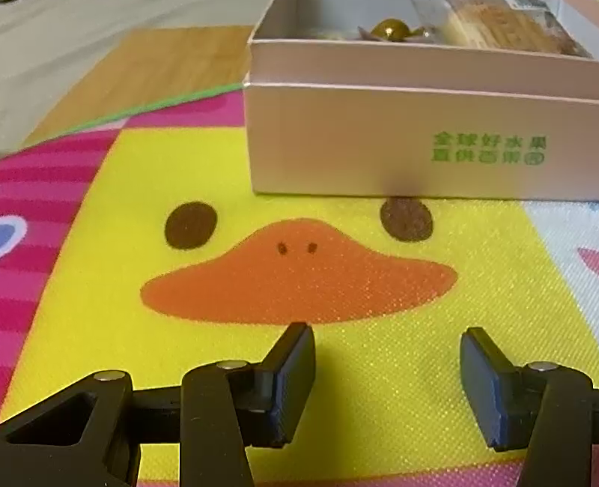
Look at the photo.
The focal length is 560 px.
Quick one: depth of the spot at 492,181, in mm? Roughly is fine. Roughly 228mm
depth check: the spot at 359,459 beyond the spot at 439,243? No
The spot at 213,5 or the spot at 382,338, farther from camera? The spot at 213,5
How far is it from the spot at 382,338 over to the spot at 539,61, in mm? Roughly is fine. Roughly 121mm
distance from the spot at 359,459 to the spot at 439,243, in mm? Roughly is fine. Roughly 100mm
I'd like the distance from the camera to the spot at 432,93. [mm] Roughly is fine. Roughly 204mm
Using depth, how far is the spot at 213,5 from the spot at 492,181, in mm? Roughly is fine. Roughly 651mm
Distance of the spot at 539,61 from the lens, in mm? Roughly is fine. Roughly 194mm
